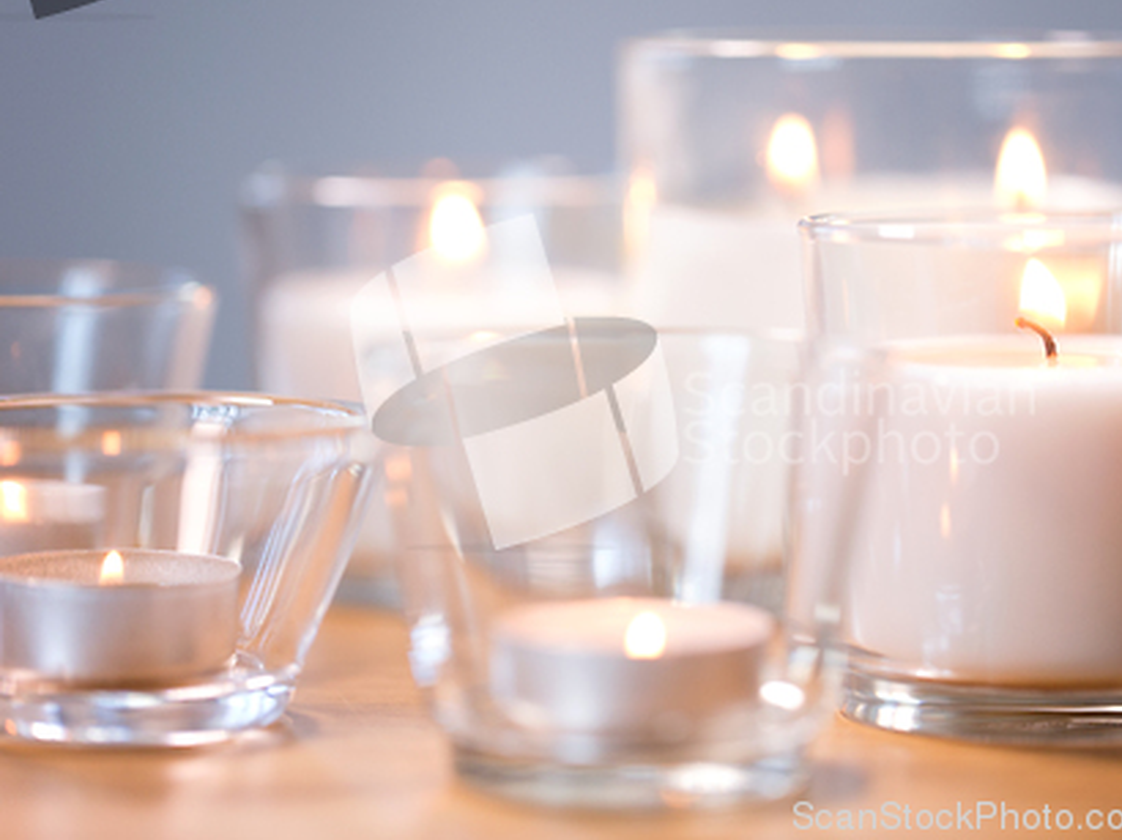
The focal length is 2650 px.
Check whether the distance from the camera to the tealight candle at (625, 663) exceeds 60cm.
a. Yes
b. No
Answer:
b
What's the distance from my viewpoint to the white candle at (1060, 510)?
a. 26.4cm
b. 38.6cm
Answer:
b
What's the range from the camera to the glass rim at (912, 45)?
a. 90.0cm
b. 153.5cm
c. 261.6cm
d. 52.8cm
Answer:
d
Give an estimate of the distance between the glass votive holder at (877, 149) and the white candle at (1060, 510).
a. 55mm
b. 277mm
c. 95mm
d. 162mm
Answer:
d
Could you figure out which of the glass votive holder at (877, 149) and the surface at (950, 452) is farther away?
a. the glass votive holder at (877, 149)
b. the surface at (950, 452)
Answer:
a
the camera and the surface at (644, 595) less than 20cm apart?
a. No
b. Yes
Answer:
a
